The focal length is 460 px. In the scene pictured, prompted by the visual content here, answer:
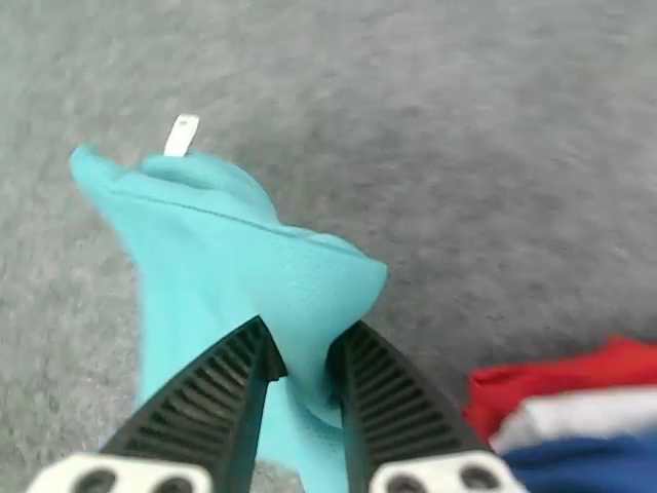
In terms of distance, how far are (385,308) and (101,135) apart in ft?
0.65

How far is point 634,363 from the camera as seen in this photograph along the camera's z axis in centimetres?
21.9

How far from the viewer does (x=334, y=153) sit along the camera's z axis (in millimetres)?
275

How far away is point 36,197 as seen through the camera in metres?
0.28

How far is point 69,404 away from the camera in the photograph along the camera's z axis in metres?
0.26

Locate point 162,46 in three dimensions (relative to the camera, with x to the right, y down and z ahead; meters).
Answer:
(-0.109, -0.124, 0.288)

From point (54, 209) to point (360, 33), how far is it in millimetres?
212

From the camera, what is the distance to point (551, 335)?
258mm

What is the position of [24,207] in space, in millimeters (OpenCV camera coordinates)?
(-187, -23, 276)

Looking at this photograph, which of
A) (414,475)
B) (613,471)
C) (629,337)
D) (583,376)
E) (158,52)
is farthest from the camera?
(158,52)

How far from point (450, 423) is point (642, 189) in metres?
0.25

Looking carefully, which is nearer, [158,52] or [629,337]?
[629,337]

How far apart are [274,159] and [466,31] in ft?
0.46

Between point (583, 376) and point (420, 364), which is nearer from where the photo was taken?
point (583, 376)

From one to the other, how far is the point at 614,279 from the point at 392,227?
127 millimetres

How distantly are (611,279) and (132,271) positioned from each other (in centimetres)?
27.2

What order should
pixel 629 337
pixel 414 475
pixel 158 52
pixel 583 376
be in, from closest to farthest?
pixel 414 475 < pixel 583 376 < pixel 629 337 < pixel 158 52

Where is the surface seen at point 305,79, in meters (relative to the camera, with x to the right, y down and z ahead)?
(-0.020, -0.102, 0.282)

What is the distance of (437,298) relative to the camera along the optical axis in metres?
0.26

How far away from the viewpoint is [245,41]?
11.29 inches

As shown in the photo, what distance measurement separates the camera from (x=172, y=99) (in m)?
0.28

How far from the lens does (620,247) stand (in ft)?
0.86

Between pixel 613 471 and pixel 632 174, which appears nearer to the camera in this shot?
pixel 613 471
